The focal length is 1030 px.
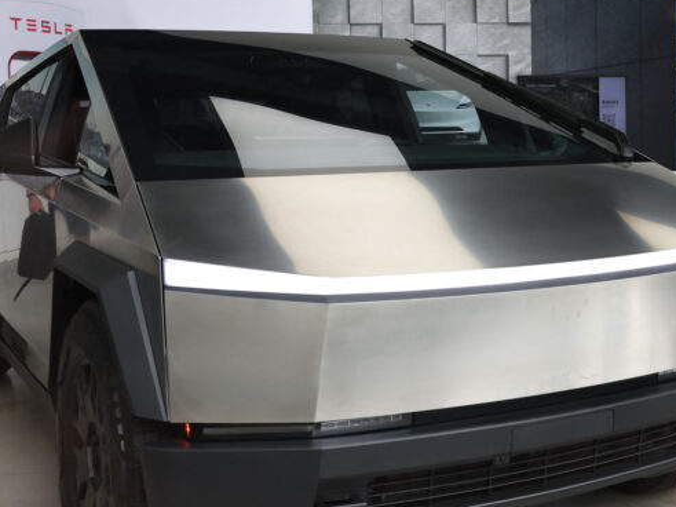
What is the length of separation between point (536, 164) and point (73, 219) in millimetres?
1026

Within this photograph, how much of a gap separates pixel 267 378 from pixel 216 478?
0.19 meters

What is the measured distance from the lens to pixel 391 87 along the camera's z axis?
262 cm

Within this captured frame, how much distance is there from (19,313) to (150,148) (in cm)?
92

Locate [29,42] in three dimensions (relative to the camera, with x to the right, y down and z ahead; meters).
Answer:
(-2.20, -1.51, 7.48)

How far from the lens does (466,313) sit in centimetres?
177

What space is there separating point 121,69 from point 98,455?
2.83ft

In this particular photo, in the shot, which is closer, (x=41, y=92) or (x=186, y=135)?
(x=186, y=135)

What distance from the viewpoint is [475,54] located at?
312 inches

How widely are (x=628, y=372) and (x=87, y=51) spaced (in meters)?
1.42

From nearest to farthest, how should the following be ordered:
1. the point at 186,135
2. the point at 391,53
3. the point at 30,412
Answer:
the point at 186,135, the point at 391,53, the point at 30,412

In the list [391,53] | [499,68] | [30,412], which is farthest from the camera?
[499,68]

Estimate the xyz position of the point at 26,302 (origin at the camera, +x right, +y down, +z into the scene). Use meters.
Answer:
(-0.80, 0.13, 2.67)

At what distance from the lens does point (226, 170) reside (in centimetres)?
207

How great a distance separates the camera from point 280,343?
5.59 ft

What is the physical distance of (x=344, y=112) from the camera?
2.42m

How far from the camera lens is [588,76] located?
812cm

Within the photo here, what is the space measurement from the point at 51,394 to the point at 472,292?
1.16 metres

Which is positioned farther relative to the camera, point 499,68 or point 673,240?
point 499,68

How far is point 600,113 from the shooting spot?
26.7 feet

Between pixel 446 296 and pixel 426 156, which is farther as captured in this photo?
pixel 426 156

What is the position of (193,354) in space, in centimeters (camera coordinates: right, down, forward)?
(-24, 17, 171)

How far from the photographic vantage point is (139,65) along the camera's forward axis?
2.36 meters
